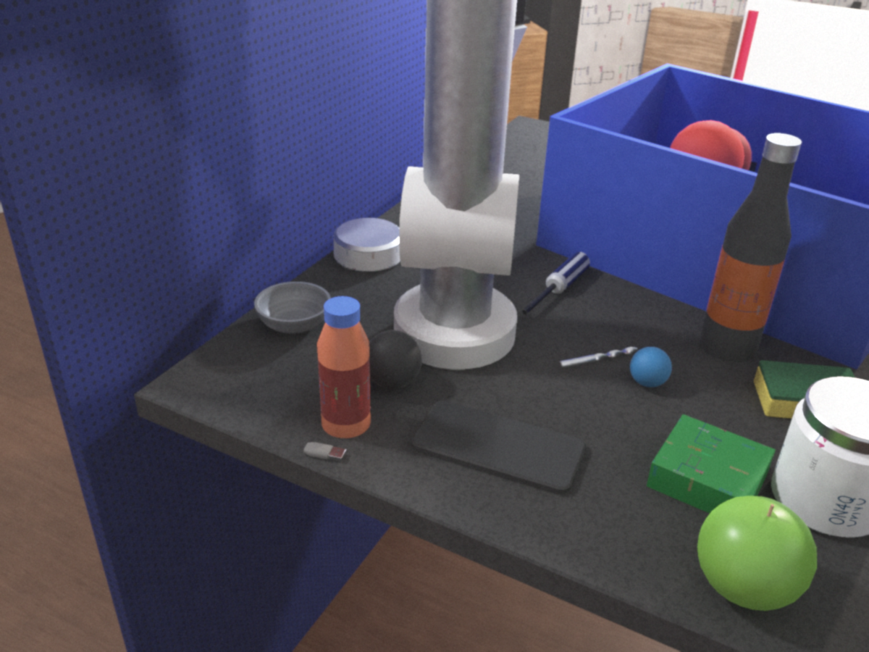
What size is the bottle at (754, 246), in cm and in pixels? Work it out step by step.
Physical size ≈ 23.6 cm
Opposite edges: (721, 359), (787, 135)
Size in pixels = √((787 - 721)² + (359 - 135)²) = 234 px
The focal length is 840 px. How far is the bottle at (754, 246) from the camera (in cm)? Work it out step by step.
Distance from the camera = focal length × physical size / size in pixels = 840 × 23.6 / 234 = 84.7 cm
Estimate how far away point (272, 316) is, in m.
0.906
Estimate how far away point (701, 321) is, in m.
0.935
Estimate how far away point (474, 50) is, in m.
0.687
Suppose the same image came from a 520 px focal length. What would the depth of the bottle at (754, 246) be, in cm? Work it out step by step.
Distance from the camera = focal length × physical size / size in pixels = 520 × 23.6 / 234 = 52.4 cm
